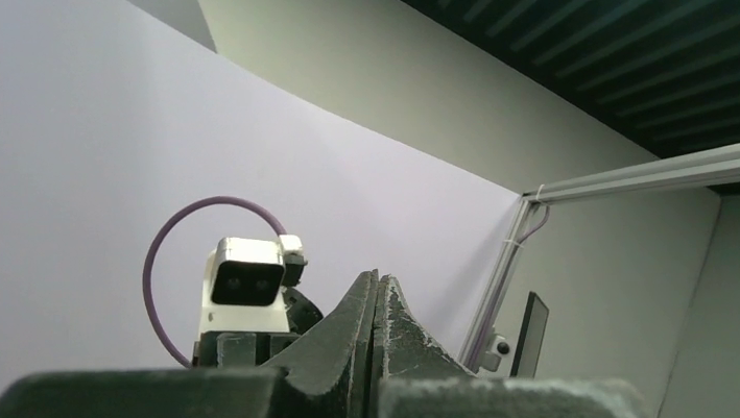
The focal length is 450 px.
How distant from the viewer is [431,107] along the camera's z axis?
2.391 meters

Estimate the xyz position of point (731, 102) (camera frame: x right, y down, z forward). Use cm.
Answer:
(177.9, -52.5, 206.2)

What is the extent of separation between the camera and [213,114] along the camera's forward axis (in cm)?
83.9

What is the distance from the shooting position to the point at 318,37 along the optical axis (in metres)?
2.278

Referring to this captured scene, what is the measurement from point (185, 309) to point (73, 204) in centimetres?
25.4

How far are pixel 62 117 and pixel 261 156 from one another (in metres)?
0.331

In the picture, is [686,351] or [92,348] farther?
[686,351]

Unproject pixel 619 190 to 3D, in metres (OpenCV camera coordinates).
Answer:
(0.360, -0.027, 0.619)

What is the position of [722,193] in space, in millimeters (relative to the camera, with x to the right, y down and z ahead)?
(2420, -108, 2876)

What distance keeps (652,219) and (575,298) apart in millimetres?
765

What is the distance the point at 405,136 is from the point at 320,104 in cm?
46.0

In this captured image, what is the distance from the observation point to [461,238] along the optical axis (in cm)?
87.0

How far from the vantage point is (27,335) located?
75.7 centimetres

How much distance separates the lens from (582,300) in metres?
2.578

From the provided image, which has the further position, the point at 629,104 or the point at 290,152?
the point at 629,104

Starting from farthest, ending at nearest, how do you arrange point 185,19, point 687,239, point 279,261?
point 687,239
point 185,19
point 279,261

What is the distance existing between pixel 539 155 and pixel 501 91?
0.429m

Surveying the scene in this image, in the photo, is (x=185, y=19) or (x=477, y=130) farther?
(x=477, y=130)

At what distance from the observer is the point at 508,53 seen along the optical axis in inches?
96.18

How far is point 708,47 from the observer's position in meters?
1.856

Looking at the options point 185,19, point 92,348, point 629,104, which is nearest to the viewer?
point 92,348

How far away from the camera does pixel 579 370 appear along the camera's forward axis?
2562 millimetres

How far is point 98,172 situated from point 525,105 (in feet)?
7.414
